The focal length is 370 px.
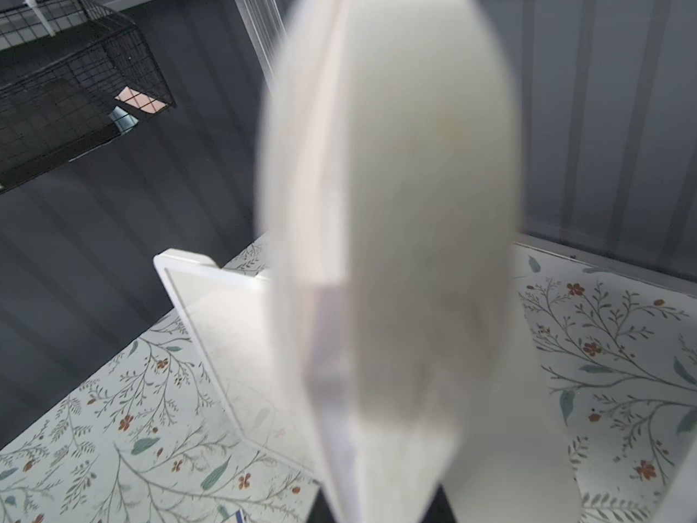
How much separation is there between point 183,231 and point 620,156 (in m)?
0.619

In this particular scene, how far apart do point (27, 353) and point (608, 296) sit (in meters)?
0.733

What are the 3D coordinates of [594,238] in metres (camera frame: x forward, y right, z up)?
(0.451, 0.324, 0.029)

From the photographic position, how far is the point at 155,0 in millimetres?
509

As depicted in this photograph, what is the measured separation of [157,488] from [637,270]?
0.577 meters

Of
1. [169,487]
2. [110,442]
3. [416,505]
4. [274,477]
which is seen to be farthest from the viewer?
[110,442]

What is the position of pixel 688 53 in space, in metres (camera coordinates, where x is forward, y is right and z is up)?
(0.286, 0.296, 0.169)

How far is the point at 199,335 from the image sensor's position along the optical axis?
1.049ft

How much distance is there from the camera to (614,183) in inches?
15.48

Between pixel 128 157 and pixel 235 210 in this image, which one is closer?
pixel 128 157

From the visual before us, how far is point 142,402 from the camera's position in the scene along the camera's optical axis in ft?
1.614

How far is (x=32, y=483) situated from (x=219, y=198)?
1.331 ft

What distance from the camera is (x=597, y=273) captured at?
0.413m

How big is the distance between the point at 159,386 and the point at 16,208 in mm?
261

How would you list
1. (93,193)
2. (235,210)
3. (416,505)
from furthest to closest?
(235,210) → (93,193) → (416,505)

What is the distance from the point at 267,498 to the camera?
1.190 ft

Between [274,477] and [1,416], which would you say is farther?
[1,416]

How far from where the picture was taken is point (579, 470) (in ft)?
0.964

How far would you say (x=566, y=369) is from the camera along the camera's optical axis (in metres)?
0.351

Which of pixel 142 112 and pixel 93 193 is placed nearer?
pixel 142 112

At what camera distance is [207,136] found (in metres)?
0.606

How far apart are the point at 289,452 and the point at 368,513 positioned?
1.042 ft

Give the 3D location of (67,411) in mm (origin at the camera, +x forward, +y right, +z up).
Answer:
(520, -356, -178)
